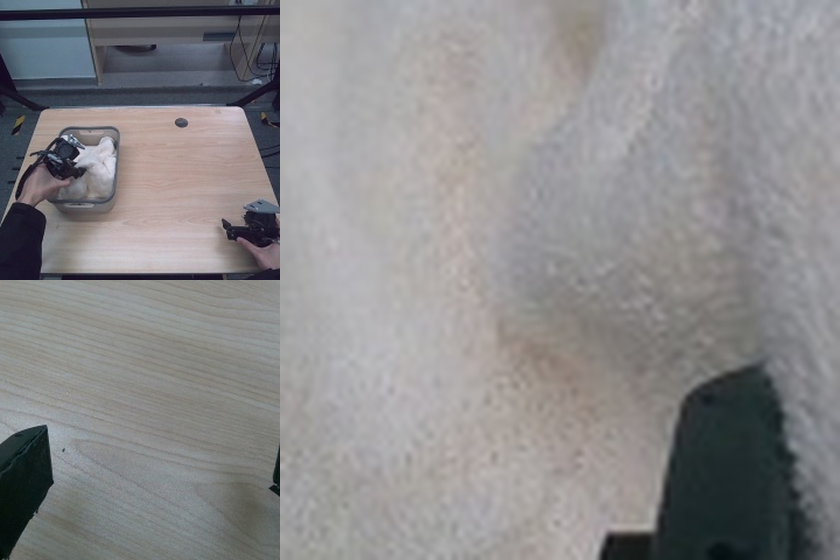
Q1. I'm trying to figure out if the point at x=585, y=243 or the point at x=391, y=363 is closer to the camera. Which?
A1. Comparing how far the point at x=585, y=243 and the point at x=391, y=363 are from the camera, the nearer is the point at x=585, y=243.

Q2. What is the depth value of the towel at x=283, y=288? Roughly is fine.
A2. The towel at x=283, y=288 sits 0.14 m from the camera.

Q3. Check whether the point at x=562, y=465 lies at a greater depth than the point at x=757, y=477.
A3. Yes

Q4. Estimate the distance between the camera and the point at x=825, y=351. Roughly is fine.
A4. The camera sees the point at x=825, y=351 at a depth of 0.08 m.

Q5. how far between the point at x=562, y=465 and the towel at x=283, y=288
Roughly is fine.
A5. The distance separating the point at x=562, y=465 and the towel at x=283, y=288 is roughly 0.04 m.

Q6. how far away is the point at x=305, y=443 from the camera in this shot
Roughly is fine.
A6. Along the camera's viewing axis, the point at x=305, y=443 is 0.12 m out.

Q7. What is the distance between the camera and the point at x=328, y=443? Roughly is fine.
A7. Seen from the camera, the point at x=328, y=443 lies at a depth of 0.12 m.

